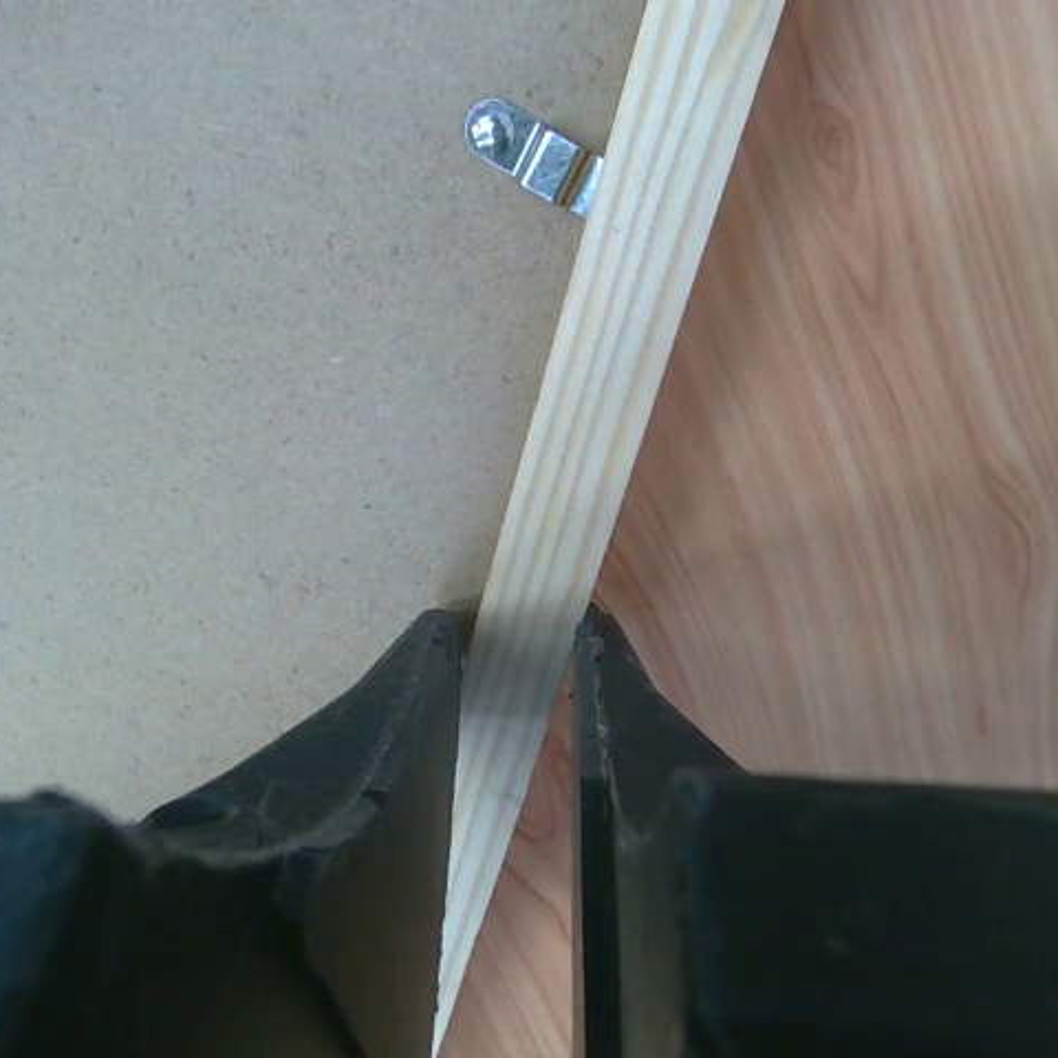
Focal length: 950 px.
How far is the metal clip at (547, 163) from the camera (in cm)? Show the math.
True size ≈ 1.9 cm
Edge pixels: (470, 115), (594, 192)
Apparent size = √((594 - 470)² + (192 - 115)²) = 146 px
Distance = focal length · true size / apparent size = 950 · 1.9 / 146 = 12.4 cm
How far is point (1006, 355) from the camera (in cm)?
12.7
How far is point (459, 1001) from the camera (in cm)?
19.2
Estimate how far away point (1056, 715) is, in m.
0.15
